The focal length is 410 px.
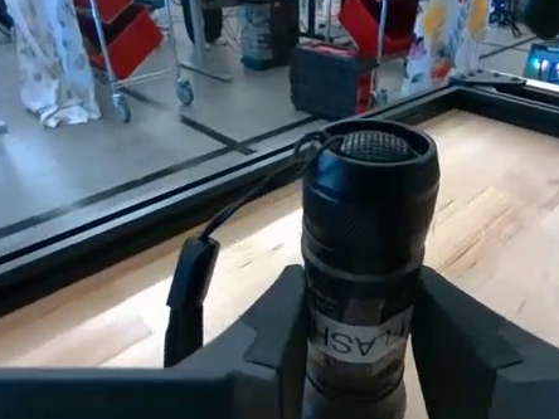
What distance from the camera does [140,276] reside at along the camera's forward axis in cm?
21.4

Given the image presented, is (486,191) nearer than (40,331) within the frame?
No

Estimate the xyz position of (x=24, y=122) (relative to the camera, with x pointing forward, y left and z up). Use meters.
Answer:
(2.578, 1.514, 0.518)

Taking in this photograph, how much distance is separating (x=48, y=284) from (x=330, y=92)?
2396 millimetres

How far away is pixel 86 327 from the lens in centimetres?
18.9

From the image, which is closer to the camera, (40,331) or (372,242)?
(372,242)

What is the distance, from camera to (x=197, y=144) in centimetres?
227.4

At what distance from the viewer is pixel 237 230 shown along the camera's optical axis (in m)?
0.25

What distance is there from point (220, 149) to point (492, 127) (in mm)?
1921

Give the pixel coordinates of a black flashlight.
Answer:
(370, 212)

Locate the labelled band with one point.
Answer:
(355, 344)

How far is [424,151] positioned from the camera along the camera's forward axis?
0.08m

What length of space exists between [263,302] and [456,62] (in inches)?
109.64

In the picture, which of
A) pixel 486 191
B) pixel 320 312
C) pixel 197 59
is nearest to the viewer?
pixel 320 312

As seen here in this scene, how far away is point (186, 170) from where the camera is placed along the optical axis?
2023 mm

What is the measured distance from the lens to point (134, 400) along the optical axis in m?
0.04

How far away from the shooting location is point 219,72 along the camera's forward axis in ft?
10.93

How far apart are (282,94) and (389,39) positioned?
0.85m

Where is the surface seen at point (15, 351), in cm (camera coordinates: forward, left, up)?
(18.0, 11.0, -6.0)
